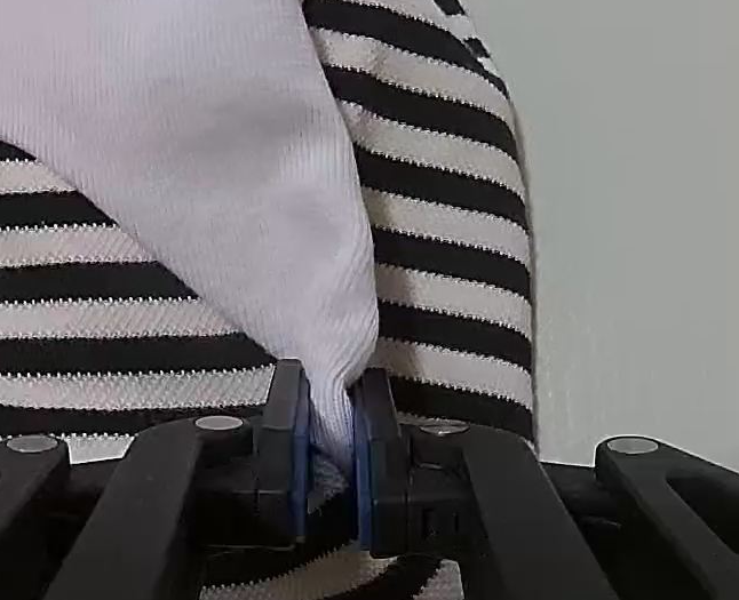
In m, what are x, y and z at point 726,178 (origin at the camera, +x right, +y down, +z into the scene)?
(0.085, -0.027, 0.190)

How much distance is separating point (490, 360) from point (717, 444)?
0.173 feet

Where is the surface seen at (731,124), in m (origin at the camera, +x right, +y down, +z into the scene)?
(0.089, -0.041, 0.194)

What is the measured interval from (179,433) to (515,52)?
15.2cm

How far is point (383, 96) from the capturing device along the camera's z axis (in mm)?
181

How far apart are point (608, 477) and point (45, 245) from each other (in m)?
0.10

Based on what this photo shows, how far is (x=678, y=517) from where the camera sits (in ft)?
0.26

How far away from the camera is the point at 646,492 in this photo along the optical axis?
0.275 feet

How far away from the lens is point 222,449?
0.327 feet

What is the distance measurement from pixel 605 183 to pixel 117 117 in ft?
0.37

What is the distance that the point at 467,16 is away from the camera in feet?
0.72

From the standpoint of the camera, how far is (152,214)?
0.470 ft

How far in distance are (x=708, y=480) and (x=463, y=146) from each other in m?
0.12

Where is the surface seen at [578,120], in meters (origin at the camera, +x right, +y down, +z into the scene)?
(0.052, -0.043, 0.204)

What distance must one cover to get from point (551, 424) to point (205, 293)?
0.08 m

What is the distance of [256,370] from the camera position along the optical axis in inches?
5.60

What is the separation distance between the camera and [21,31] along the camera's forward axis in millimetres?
161

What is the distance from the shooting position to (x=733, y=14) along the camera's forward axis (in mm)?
202
